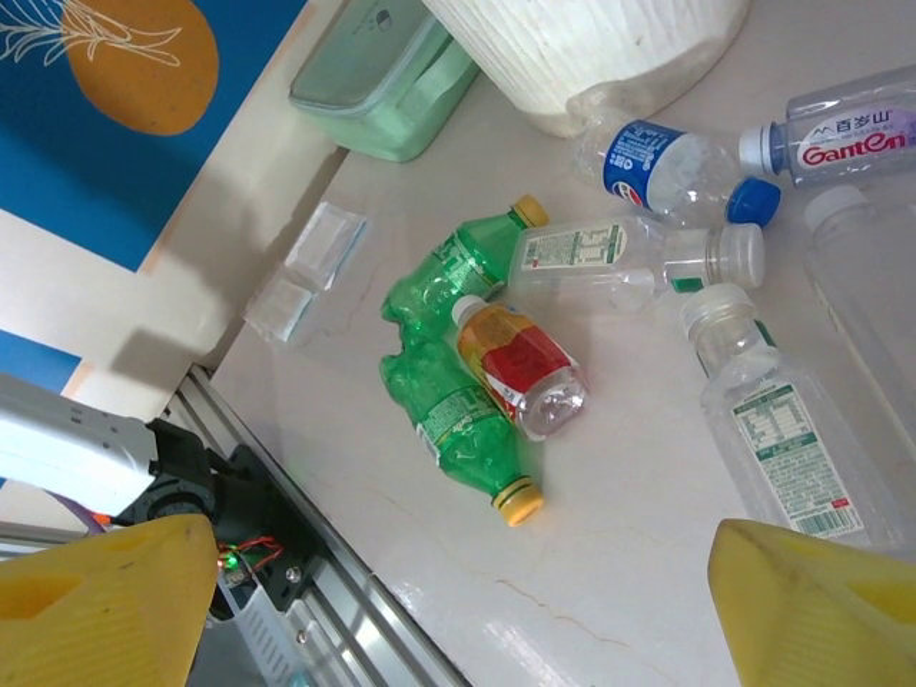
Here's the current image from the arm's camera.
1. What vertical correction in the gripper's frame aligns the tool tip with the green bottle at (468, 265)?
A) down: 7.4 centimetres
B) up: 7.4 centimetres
A)
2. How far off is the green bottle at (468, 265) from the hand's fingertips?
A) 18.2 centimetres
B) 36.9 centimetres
B)
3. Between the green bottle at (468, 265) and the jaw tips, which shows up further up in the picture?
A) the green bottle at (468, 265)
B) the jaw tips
A)
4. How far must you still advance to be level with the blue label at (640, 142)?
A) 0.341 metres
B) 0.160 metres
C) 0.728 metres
A)
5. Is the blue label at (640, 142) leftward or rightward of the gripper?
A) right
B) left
A)
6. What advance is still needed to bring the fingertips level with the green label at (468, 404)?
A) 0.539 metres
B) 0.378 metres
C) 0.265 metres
C)
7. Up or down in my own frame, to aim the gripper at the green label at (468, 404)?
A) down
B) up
A)
